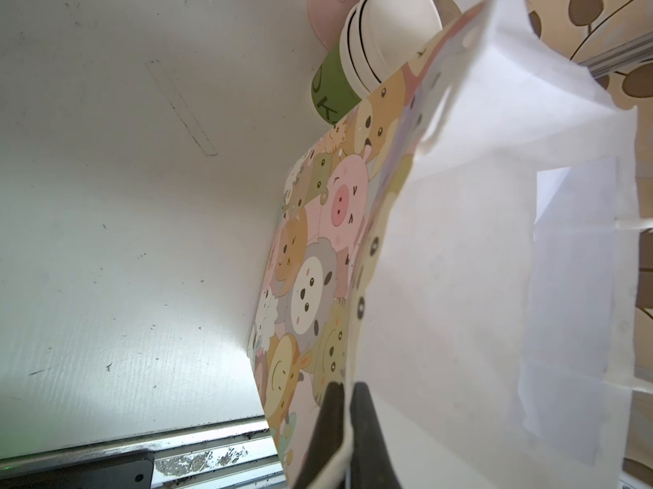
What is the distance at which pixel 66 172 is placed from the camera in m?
0.243

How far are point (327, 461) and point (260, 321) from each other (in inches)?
7.06

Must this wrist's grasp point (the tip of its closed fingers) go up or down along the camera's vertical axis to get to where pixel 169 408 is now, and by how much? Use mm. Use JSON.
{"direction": "down", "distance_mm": 98}

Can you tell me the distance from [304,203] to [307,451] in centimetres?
15.4

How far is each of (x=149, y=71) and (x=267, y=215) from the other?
0.161 m

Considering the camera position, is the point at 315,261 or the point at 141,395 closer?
the point at 315,261

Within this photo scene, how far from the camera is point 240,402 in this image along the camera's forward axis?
1.013 feet

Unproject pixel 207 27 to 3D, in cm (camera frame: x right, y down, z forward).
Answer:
(-12.0, -20.6, 28.9)

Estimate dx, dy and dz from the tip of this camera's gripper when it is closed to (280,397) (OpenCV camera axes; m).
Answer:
(-0.033, 0.029, 0.062)

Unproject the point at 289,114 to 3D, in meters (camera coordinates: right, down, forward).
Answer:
(-0.042, -0.144, 0.330)

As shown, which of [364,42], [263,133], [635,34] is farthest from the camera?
[635,34]

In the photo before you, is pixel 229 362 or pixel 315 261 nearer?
pixel 315 261

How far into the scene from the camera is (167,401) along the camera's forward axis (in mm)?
278

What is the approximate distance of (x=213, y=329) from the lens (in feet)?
0.967

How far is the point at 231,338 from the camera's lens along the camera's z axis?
0.995 feet

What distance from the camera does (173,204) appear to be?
278 millimetres

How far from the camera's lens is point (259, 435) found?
319 mm

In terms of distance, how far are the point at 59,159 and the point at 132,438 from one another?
0.772 feet

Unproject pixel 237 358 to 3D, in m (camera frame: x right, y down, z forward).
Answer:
(-0.095, 0.117, 0.306)

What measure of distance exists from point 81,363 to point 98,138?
0.179m

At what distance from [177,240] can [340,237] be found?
0.206 m

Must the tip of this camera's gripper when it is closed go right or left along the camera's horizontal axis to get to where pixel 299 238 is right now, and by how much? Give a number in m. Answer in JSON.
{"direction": "left", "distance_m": 0.025}

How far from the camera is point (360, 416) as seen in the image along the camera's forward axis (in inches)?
2.95

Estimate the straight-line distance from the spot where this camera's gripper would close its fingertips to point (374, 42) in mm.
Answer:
233

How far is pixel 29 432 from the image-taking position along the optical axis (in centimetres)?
23.6

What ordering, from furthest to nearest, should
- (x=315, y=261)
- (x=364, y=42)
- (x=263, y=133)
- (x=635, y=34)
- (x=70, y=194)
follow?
(x=635, y=34) > (x=263, y=133) > (x=70, y=194) > (x=364, y=42) > (x=315, y=261)

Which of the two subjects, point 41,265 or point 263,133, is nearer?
point 41,265
